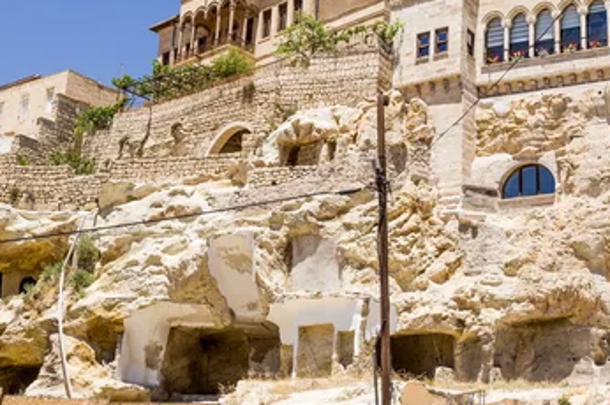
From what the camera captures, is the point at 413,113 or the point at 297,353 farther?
the point at 413,113

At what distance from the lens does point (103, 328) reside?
32140mm

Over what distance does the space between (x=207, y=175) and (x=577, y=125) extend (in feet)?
45.5

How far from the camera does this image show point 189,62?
1944 inches

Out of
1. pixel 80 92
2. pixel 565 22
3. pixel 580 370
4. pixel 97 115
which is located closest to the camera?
pixel 580 370

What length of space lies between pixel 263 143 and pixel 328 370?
10.8 meters

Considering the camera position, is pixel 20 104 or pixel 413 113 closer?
pixel 413 113

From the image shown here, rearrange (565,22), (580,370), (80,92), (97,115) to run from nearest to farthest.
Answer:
(580,370), (565,22), (97,115), (80,92)

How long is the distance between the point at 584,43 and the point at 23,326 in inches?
841

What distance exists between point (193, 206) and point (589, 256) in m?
13.5

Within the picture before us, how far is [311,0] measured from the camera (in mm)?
45926

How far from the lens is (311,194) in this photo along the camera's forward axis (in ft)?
102

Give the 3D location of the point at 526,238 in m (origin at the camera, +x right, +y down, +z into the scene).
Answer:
(6.89, 1.13, 30.13)

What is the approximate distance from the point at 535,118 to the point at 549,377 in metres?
9.45

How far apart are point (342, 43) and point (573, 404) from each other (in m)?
19.9

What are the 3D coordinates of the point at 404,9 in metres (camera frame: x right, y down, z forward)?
(3.85, -7.48, 37.25)

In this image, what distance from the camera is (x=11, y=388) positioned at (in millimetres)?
34890

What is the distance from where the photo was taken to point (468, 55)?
1402 inches

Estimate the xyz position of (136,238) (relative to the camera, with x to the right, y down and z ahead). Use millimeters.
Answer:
(-5766, 1224, 33988)

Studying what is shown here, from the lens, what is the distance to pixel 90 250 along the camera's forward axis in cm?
3471

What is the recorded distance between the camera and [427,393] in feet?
75.7

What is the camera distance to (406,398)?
21820 mm

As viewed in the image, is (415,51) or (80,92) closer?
(415,51)
